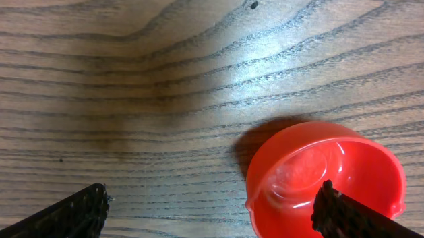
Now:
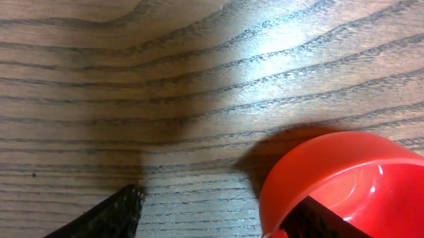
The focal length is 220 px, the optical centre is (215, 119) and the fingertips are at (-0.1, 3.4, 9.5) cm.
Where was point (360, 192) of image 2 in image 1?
[331, 172]
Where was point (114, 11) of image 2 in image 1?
[130, 27]
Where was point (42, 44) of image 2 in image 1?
[73, 54]
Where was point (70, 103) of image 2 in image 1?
[92, 100]
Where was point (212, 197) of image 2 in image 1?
[208, 179]
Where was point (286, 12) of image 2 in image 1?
[265, 28]
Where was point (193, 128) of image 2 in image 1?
[192, 121]
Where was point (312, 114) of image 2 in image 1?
[289, 109]
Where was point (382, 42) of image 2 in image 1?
[343, 51]
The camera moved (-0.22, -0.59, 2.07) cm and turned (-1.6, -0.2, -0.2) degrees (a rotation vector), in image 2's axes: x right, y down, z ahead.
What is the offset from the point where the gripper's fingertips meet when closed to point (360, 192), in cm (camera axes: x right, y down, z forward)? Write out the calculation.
Match in image 1: (331, 172)
Lens distortion: small
With the camera's turn undone = (331, 172) rotated by (1.6, 0.2, 0.2) degrees = (331, 166)
Disparity in x = 331 - 360 = -29 px
Pixels from centre = 331 - 215 = 116 px
Depth = (focal length · move right - pixels from centre · move ahead) / disparity = (220 · (-0.22) - 116 · 2.07) / (-29) = (-48.4 - 240.12) / (-29) = -288.52 / (-29) = 9.9 cm
Right of the camera = (x - centre x) · depth / focal length = (360 - 215) · 9.9 / 220 = 6.5 cm
Down from the camera = (y - centre y) · depth / focal length = (192 - 119) · 9.9 / 220 = 3.3 cm
From the fingertips = (right, down, depth) - fingertips = (6.5, 3.3, 9.9) - (-0.1, 3.4, 9.5) = (6.6, -0.1, 0.4) cm
Between the fingers? no
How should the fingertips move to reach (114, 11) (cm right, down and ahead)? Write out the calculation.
Match in image 1: (130, 27)
Lens distortion: small
With the camera's turn undone = (130, 27) rotated by (1.6, 0.2, 0.2) degrees = (130, 20)
Disparity in x = 130 - 114 = 16 px
Pixels from centre = 130 - 215 = -85 px
Depth = (focal length · move right - pixels from centre · move ahead) / disparity = (220 · (-0.22) - (-85) · 2.07) / 16 = (-48.4 - (-175.95)) / 16 = 127.55 / 16 = 8.0 cm
Right of the camera = (x - centre x) · depth / focal length = (114 - 215) · 8.0 / 220 = -3.7 cm
Down from the camera = (y - centre y) · depth / focal length = (11 - 119) · 8.0 / 220 = -3.9 cm
From the fingertips = (right, down, depth) - fingertips = (-3.7, -3.9, 8.0) - (-0.1, 3.4, 9.5) = (-3.6, -7.3, -1.5) cm
Between the fingers? no
